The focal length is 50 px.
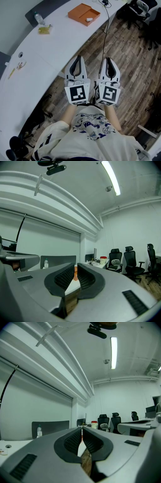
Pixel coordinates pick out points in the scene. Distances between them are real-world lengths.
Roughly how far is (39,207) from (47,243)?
87.3 cm

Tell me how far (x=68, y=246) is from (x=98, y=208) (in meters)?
2.408

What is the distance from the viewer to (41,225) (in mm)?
875

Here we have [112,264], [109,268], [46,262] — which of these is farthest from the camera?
[112,264]

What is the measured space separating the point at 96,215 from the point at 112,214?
0.831 meters

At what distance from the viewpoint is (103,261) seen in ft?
3.976

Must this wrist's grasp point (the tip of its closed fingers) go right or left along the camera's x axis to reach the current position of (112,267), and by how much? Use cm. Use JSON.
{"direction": "right", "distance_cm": 111.5}

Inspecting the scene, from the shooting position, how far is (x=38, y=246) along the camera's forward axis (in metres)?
0.781

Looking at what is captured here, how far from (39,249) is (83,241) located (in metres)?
1.369

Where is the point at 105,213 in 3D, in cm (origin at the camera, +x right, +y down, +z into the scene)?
(126.5, -134.4, 200.8)

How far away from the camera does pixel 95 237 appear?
8.256 ft

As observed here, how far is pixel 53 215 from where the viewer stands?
36.28 inches

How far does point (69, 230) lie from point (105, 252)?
184.5cm

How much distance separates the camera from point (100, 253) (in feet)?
7.269

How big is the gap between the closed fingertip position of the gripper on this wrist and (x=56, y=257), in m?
0.872

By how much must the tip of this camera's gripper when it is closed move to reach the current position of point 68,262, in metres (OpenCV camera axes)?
(-0.256, 0.418, 0.894)

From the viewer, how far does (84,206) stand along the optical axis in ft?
2.987

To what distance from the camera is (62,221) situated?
110.4 cm

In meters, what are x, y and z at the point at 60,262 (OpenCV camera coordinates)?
(-0.390, 0.421, 0.869)

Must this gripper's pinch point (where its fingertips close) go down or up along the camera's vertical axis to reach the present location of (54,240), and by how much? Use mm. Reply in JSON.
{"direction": "up", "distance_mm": 67}

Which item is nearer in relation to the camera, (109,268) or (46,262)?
(46,262)

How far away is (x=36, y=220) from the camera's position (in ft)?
2.564

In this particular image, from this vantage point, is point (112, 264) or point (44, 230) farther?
point (112, 264)

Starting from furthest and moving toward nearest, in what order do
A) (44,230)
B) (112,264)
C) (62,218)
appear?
1. (112,264)
2. (62,218)
3. (44,230)

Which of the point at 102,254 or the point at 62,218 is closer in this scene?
the point at 62,218

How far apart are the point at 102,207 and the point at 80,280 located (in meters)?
2.881

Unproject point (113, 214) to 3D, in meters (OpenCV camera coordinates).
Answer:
(1.743, -1.362, 2.020)
